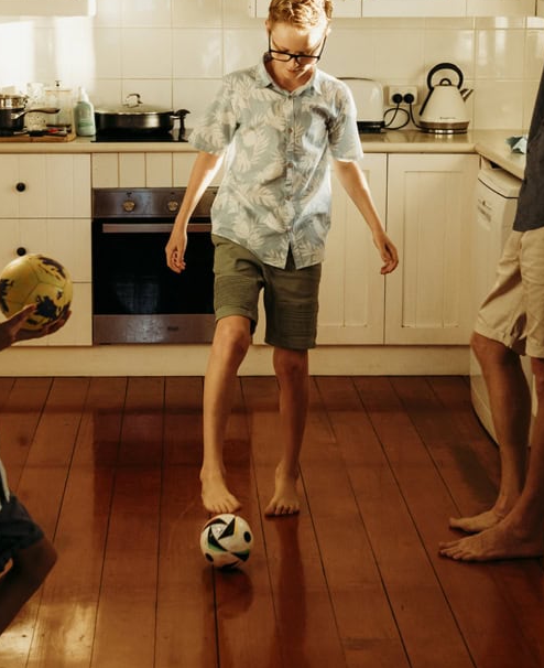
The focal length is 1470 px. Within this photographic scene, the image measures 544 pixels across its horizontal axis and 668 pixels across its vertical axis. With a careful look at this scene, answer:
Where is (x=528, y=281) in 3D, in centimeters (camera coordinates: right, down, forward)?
(65, -13, 375)

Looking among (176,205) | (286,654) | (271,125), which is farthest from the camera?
(176,205)

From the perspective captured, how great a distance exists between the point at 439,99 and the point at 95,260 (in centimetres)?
153

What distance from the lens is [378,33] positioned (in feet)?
19.8

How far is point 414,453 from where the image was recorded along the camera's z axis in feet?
15.8

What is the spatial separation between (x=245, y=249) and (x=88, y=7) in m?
1.90

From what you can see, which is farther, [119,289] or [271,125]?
[119,289]

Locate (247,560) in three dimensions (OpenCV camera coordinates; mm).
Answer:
(-65, 591, 3899)

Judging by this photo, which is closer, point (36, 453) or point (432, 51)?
point (36, 453)

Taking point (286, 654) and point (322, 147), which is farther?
point (322, 147)

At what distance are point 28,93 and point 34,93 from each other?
4 centimetres

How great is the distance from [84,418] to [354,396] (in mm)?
1018

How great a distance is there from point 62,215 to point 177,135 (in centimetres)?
58

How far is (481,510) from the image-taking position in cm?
430

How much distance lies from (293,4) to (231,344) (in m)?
0.95

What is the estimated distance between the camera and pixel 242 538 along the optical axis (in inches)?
148

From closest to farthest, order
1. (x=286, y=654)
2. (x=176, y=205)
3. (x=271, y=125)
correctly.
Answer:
1. (x=286, y=654)
2. (x=271, y=125)
3. (x=176, y=205)

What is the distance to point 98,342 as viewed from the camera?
18.7ft

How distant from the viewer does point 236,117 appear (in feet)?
13.7

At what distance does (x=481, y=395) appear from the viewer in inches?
200

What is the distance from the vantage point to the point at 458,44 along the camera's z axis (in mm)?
6056

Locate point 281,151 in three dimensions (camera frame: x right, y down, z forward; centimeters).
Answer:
(3, -51, 413)

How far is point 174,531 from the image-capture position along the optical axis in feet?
13.5
